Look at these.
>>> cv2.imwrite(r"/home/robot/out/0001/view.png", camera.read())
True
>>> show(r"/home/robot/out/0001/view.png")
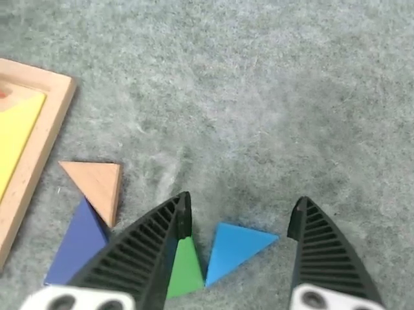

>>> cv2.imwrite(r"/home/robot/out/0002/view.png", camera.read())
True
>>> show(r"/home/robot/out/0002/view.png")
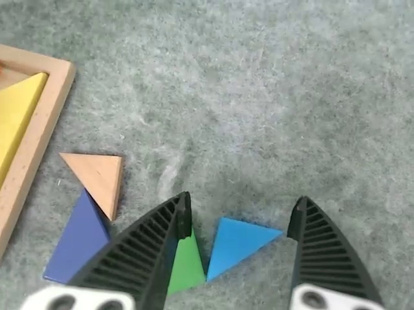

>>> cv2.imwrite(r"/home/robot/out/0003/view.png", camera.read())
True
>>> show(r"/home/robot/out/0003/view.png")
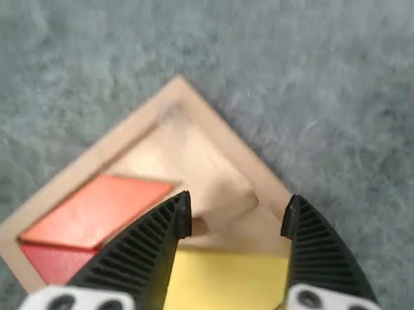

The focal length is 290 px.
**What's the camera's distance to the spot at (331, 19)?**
Approx. 0.170 meters.

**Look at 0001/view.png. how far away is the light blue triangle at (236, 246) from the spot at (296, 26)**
Approx. 0.160 meters.

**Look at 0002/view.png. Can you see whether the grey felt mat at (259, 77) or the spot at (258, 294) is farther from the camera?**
The grey felt mat at (259, 77).

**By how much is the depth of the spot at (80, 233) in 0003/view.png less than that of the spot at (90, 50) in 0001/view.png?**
0.044 meters.

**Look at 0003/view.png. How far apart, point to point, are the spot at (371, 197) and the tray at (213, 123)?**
Approx. 0.092 meters.

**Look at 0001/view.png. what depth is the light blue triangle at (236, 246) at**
Approx. 0.167 meters.

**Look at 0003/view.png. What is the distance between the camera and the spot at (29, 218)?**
Approx. 0.158 meters.

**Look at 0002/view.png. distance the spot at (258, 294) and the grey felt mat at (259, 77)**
Approx. 0.133 meters.

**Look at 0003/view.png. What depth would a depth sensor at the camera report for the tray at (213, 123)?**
Approx. 0.158 meters.

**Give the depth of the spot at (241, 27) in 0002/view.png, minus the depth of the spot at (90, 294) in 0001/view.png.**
0.131 meters.

